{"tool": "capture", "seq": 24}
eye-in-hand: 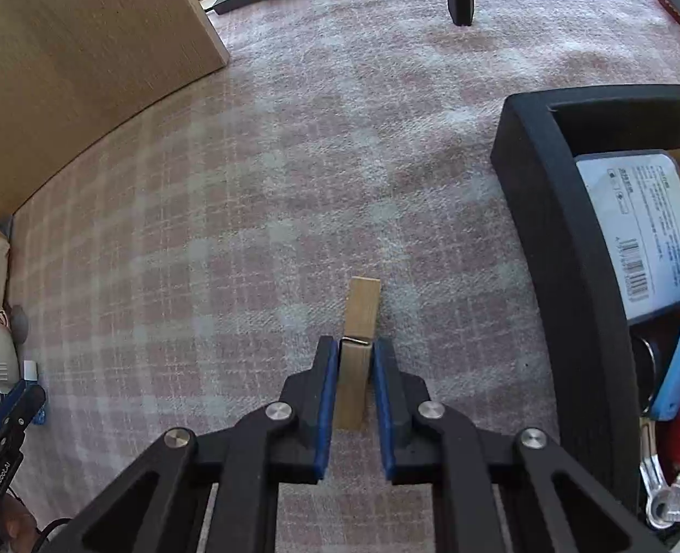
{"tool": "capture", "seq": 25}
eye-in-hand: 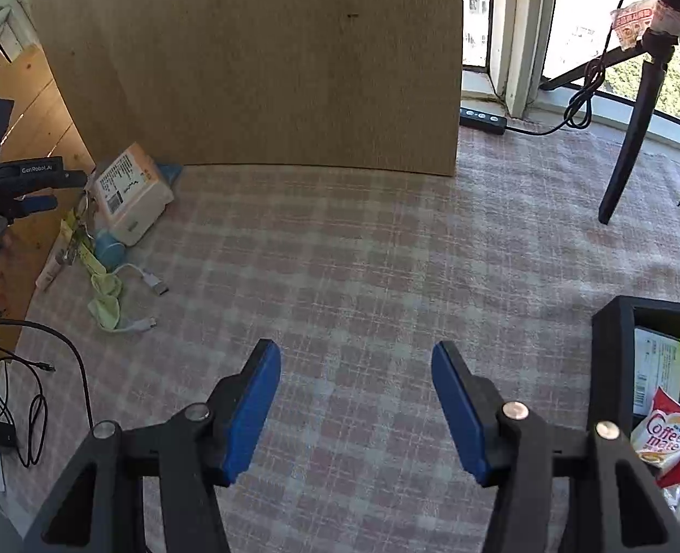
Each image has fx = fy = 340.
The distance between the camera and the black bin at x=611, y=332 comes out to 0.173 m.
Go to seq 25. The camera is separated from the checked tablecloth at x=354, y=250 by 0.275 m.
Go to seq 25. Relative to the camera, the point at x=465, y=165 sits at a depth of 0.292 m.
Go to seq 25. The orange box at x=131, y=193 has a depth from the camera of 0.304 m.
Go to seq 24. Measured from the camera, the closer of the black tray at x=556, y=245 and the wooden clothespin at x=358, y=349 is the black tray.
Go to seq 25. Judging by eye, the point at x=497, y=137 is 0.301 m from the camera.
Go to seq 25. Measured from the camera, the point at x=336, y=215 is 0.294 m away.
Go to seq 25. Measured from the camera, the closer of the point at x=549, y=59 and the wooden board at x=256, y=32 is the wooden board at x=256, y=32.
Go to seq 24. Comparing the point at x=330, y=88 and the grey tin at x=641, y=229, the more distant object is the point at x=330, y=88.
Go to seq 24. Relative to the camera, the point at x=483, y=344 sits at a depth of 0.123 m.
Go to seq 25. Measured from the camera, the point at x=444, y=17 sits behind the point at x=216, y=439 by 0.105 m.
